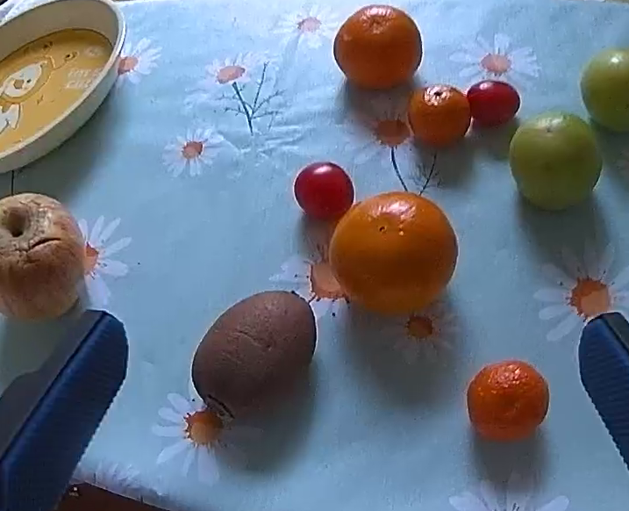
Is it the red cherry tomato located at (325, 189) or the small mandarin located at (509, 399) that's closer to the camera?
small mandarin
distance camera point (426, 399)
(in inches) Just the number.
9.5
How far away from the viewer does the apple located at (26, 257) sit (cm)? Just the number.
24.6
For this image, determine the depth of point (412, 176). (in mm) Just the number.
305
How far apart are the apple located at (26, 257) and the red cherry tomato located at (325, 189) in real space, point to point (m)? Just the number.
0.161
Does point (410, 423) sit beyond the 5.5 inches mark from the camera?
yep
